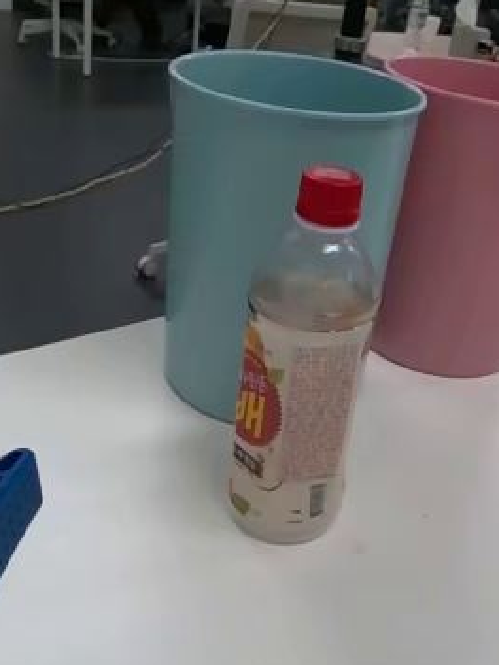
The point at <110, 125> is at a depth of 154.4 in.
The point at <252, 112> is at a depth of 15.6 in.
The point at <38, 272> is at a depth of 98.4 in.
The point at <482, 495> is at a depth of 18.4 in.
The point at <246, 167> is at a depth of 16.3 in.
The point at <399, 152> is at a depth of 17.1 in.
